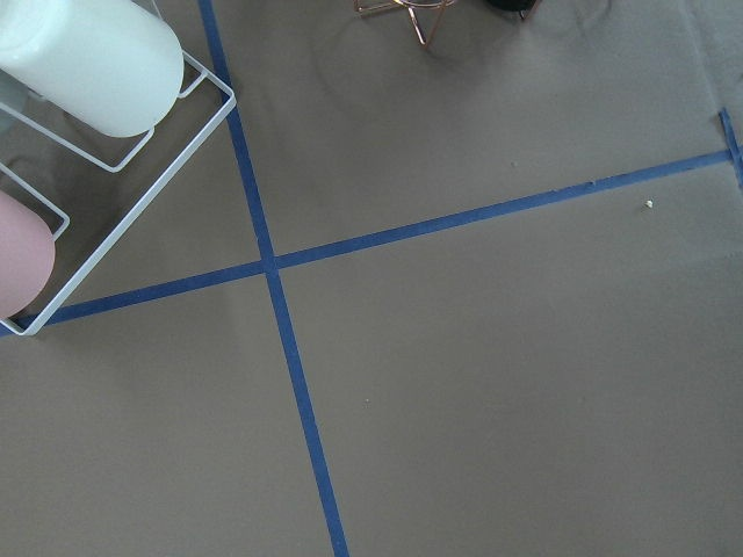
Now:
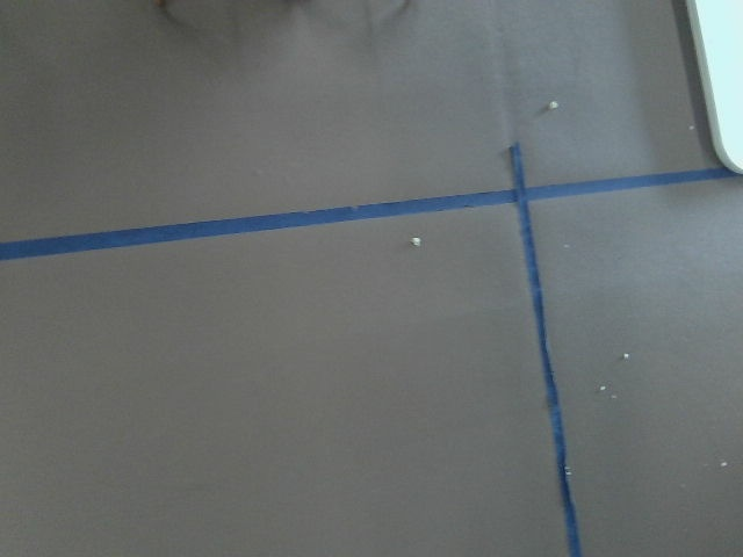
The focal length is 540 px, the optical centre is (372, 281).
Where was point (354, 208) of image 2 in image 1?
[593, 182]
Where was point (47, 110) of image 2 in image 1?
[360, 140]
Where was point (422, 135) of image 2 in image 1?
[640, 113]
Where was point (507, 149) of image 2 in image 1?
[716, 115]
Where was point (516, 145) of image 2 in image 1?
[723, 110]
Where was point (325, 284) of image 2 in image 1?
[579, 248]
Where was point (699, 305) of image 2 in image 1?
out of view
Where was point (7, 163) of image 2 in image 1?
[340, 182]
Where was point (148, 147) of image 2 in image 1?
[432, 157]
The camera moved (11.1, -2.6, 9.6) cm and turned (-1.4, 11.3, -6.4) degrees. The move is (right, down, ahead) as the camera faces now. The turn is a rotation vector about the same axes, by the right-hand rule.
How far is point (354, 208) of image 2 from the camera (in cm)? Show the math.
Match in image 1: (593, 182)
Lens distortion: small
Corrected for the turn = (593, 182) rotated by (1.4, -11.3, 6.4) degrees = (487, 193)
Shift in x = 487 - 354 = 133 px
Pixels from centre = 487 - 372 = 115 px
Depth = (focal length * move right - pixels from centre * move ahead) / shift = (540 * 11.1 - 115 * 9.6) / 133 = (5994 - 1104) / 133 = 4890 / 133 = 36.8 cm
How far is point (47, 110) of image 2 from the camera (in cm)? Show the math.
Match in image 1: (360, 140)
Lens distortion: small
Corrected for the turn = (360, 140) rotated by (1.4, -11.3, 6.4) degrees = (269, 116)
Shift in x = 269 - 47 = 222 px
Pixels from centre = 269 - 372 = -103 px
Depth = (focal length * move right - pixels from centre * move ahead) / shift = (540 * 11.1 - (-103) * 9.6) / 222 = (5994 - (-988.8)) / 222 = 6982.8 / 222 = 31.5 cm
